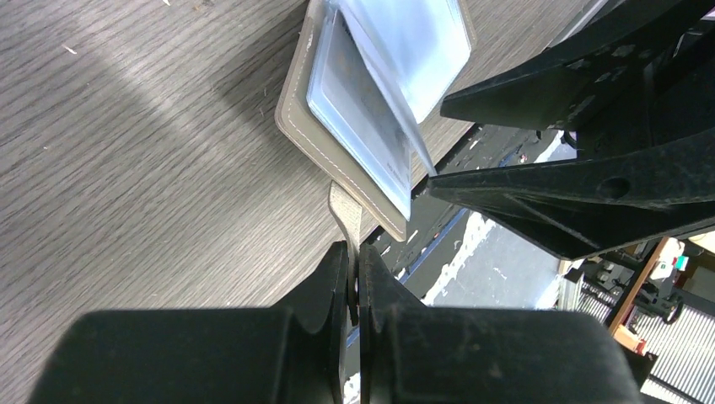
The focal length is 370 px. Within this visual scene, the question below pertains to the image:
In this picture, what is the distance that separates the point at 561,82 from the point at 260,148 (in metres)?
0.144

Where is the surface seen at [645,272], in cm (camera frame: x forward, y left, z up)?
(251.8, -201.3, -48.5)

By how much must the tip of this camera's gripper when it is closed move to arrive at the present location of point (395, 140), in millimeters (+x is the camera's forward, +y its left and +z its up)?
(39, -22, 51)

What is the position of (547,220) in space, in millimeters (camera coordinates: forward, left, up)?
(178, -94, -9)

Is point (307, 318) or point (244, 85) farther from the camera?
point (244, 85)

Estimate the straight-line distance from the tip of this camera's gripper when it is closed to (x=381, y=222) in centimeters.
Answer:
2.8

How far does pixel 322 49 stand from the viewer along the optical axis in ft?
0.474

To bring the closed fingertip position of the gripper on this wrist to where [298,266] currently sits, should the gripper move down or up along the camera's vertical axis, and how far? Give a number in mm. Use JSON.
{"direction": "down", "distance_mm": 20}

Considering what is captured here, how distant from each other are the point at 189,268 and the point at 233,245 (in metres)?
0.023

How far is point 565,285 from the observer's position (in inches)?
27.72

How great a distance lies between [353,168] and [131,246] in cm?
9.7

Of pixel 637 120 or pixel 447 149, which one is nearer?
pixel 637 120

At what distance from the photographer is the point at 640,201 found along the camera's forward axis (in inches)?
4.68

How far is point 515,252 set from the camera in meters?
0.464

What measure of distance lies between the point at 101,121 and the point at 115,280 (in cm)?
6.6

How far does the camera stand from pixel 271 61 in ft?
0.524

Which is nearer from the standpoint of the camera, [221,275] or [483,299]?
[221,275]

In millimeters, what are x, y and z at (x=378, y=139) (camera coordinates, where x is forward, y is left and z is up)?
(170, -10, 30)

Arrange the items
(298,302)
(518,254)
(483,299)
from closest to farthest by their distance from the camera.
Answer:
(298,302)
(483,299)
(518,254)

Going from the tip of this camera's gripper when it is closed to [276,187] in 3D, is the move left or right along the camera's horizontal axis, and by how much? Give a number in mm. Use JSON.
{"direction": "left", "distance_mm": 38}

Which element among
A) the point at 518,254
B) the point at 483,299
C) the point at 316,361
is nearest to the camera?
the point at 316,361

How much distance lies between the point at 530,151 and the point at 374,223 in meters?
0.218

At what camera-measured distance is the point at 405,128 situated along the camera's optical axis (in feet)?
0.641

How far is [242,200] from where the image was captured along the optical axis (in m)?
0.176

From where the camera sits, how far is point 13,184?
117 mm

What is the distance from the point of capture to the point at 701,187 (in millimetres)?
107
